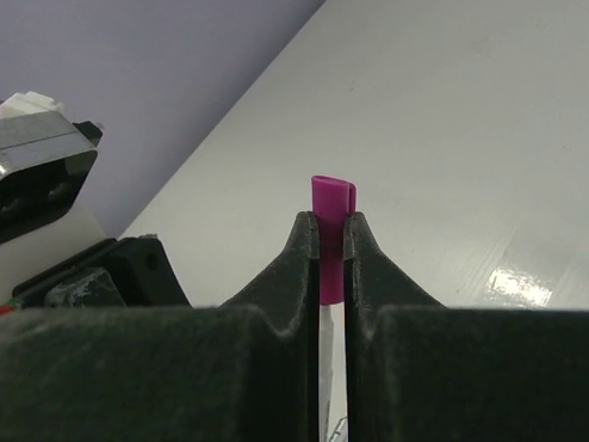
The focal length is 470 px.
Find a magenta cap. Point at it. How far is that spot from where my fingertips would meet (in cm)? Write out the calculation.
Where the fingertips would meet: at (333, 222), depth ≈ 15.0 cm
Magenta cap: at (333, 195), depth ≈ 14.1 cm
Ahead = object depth − fingertip depth = 14.1 − 15.0 = -0.9 cm
Right of the fingertips ≈ 0.0 cm
Down from the fingertips ≈ -0.9 cm
Distance = √(ahead² + right² + down²) = √((-0.9)² + 0.0² + (-0.9)²) = 1.3 cm
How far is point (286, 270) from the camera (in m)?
0.096
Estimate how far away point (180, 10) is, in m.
0.724
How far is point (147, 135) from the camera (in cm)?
73.8
